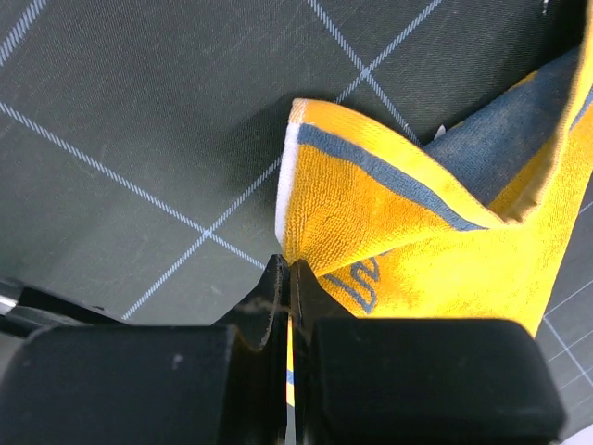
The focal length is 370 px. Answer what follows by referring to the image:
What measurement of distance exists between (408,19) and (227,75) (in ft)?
0.269

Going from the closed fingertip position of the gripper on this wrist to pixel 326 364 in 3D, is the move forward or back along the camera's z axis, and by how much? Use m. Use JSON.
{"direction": "back", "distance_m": 0.116}

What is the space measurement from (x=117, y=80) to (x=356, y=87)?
0.100 metres

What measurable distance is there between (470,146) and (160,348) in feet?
0.647

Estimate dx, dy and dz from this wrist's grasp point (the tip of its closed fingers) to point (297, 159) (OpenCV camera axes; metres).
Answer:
(0.004, -0.046, 0.009)

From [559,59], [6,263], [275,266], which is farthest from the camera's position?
[559,59]

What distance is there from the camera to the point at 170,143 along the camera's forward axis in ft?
0.513

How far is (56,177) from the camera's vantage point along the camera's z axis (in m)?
0.150

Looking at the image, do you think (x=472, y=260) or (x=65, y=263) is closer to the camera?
(x=65, y=263)

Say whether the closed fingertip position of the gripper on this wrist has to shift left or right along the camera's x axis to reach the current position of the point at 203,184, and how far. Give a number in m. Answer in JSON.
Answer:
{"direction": "left", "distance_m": 0.041}

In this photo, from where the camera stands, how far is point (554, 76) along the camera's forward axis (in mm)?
185

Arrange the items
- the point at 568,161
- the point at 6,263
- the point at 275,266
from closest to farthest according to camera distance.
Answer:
the point at 275,266 < the point at 6,263 < the point at 568,161

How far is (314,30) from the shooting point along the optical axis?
148 millimetres

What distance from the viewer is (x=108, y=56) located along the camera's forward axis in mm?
133

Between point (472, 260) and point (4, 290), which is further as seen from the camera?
point (472, 260)

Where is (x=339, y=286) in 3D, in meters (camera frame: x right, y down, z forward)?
(0.022, 0.032, 0.190)

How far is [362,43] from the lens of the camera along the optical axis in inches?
6.17

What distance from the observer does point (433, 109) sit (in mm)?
185

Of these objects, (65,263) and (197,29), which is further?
(65,263)

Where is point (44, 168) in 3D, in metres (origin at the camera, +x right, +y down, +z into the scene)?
(-0.103, -0.023, 0.147)

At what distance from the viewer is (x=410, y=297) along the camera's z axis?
0.221 metres

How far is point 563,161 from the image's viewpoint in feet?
0.707

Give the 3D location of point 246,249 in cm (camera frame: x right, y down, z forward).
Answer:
(-2.8, 1.4, 20.0)

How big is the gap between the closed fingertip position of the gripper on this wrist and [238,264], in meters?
0.062

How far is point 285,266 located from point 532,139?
0.156 m

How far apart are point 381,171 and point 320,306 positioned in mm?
97

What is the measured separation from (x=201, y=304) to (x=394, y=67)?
16.2cm
